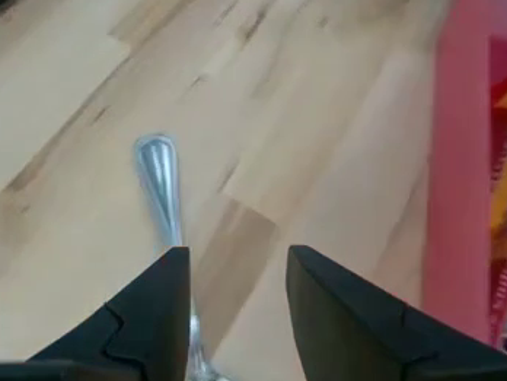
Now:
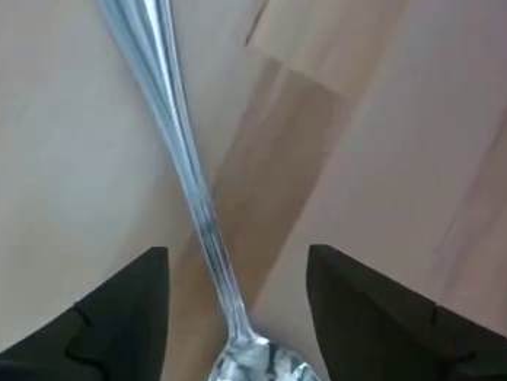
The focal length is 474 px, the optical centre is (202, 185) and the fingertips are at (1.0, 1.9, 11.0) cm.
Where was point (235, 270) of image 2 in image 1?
[203, 325]
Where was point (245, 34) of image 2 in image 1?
[219, 186]
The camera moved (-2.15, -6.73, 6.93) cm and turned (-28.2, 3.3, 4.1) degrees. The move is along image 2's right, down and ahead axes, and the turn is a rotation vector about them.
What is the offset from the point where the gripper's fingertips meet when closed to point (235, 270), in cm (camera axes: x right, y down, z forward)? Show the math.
In image 1: (203, 325)
Lens distortion: small
Corrected for the turn = (203, 325) rotated by (28.2, -3.3, -4.1) degrees = (177, 87)
Shift in y = 87 - 270 = -183 px
Pixels from centre = 87 - 185 = -98 px
Depth = (focal length · move down - pixels from centre · move ahead) / shift = (474 · (-6.73) - (-98) · 6.93) / (-183) = (-3190.02 - (-679.14)) / (-183) = -2510.88 / (-183) = 13.7 cm
Right of the camera = (x - centre x) · depth / focal length = (235 - 202) · 13.7 / 474 = 1.0 cm
Down from the camera = (y - centre y) · depth / focal length = (270 - 185) · 13.7 / 474 = 2.5 cm
From the fingertips = (right, down, depth) - fingertips = (1.0, 2.5, 13.7) - (1.0, 1.9, 11.0) = (0.0, 0.6, 2.7) cm
Between the fingers? no
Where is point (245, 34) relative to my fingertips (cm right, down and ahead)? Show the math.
In image 1: (219, 186)
Lens distortion: small
Corrected for the turn = (219, 186) rotated by (28.2, -3.3, -4.1) degrees = (182, -68)
Shift in y = -68 - 34 = -102 px
Pixels from centre = -68 - 185 = -253 px
Depth = (focal length · move down - pixels from centre · move ahead) / shift = (474 · (-6.73) - (-253) · 6.93) / (-102) = (-3190.02 - (-1753.29)) / (-102) = -1436.73 / (-102) = 14.1 cm
Right of the camera = (x - centre x) · depth / focal length = (245 - 202) · 14.1 / 474 = 1.3 cm
Down from the camera = (y - centre y) · depth / focal length = (34 - 185) · 14.1 / 474 = -4.5 cm
From the fingertips = (right, down, depth) - fingertips = (1.3, -4.5, 14.1) - (1.0, 1.9, 11.0) = (0.3, -6.4, 3.1) cm
Between the fingers? no
